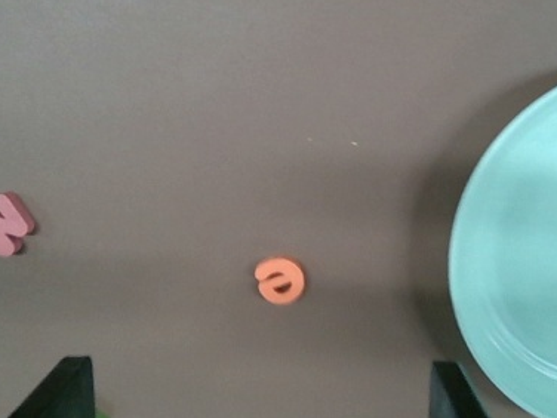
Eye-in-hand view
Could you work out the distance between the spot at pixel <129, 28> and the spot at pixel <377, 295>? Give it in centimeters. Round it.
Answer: 19 cm
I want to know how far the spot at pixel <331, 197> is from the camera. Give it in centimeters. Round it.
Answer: 31 cm
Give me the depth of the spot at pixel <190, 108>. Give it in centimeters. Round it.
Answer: 30 cm
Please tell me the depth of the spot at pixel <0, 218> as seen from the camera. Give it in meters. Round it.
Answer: 0.31 m
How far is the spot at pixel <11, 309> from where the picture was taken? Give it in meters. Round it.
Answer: 0.33 m
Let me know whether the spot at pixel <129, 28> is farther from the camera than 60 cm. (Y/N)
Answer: N
